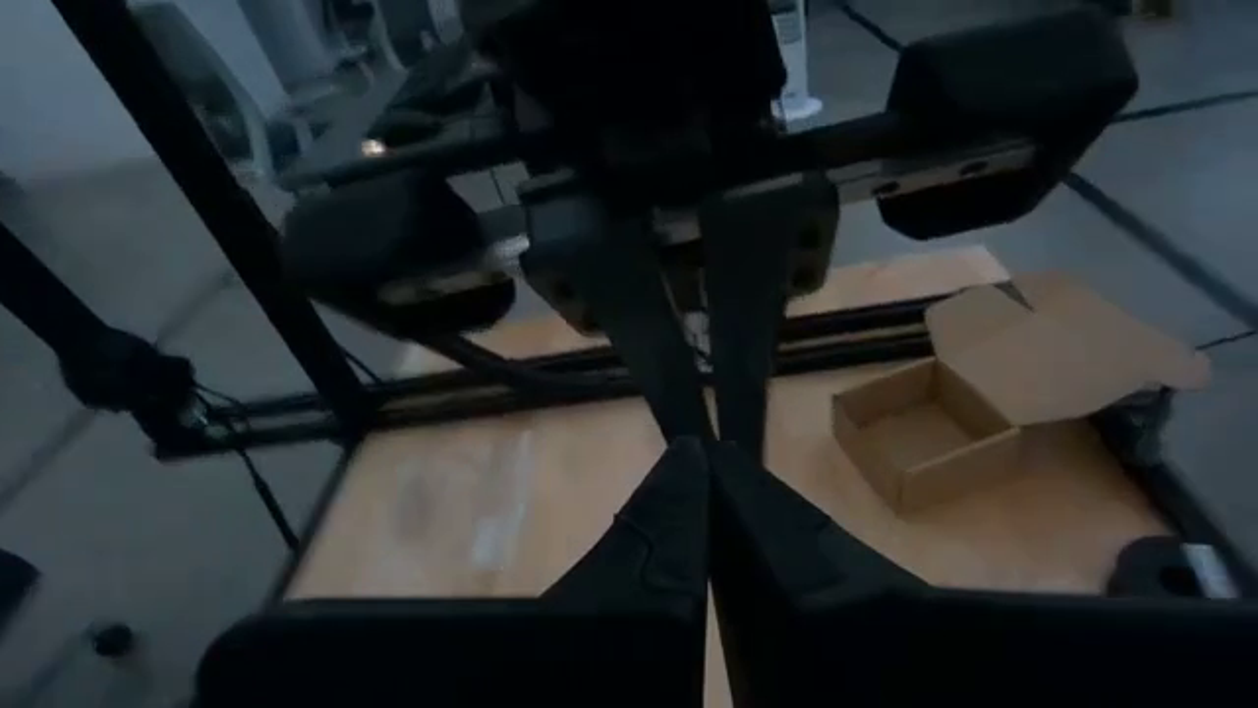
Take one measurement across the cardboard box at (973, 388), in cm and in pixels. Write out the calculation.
True size: about 26.0 cm
Endpoints: (844, 449), (1129, 316)
Size in the image = sqrt((1129 - 844)^2 + (449 - 316)^2) = 315 px
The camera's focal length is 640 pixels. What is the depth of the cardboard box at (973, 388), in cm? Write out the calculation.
Depth = focal length * true size / size in the image = 640 * 26.0 / 315 = 52.8 cm
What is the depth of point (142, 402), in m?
0.721
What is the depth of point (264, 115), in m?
2.670
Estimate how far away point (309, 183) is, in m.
0.912
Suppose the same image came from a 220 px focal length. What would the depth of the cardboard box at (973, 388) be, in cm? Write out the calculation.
Depth = focal length * true size / size in the image = 220 * 26.0 / 315 = 18.2 cm
